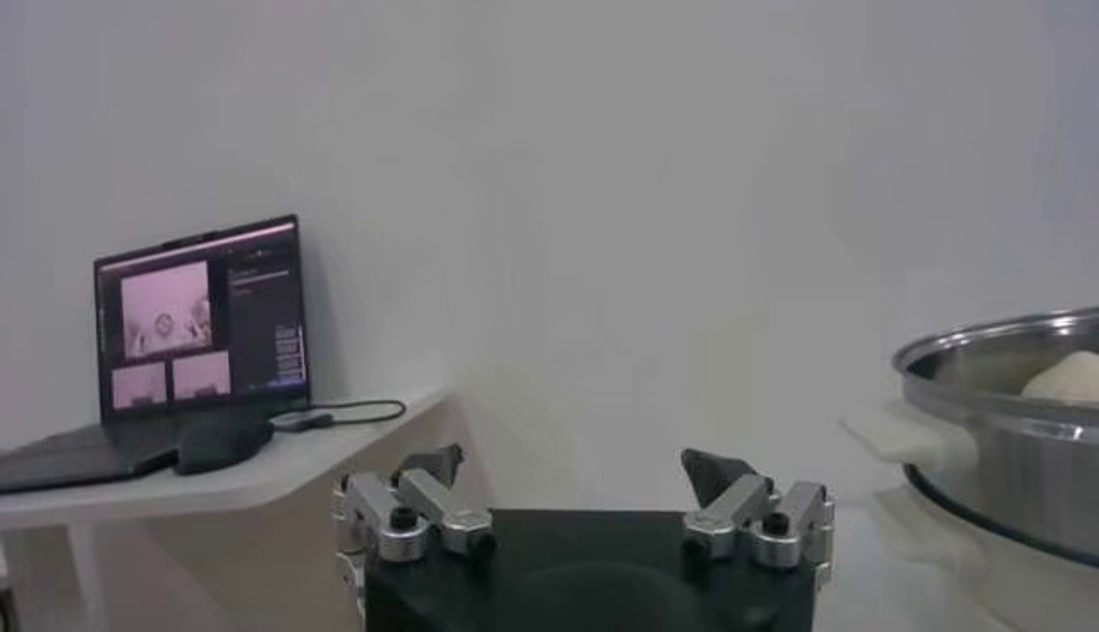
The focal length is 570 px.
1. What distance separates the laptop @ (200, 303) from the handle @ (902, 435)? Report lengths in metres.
0.838 meters.
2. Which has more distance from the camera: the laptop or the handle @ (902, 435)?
The laptop.
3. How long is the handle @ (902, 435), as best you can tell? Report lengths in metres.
0.070 meters.
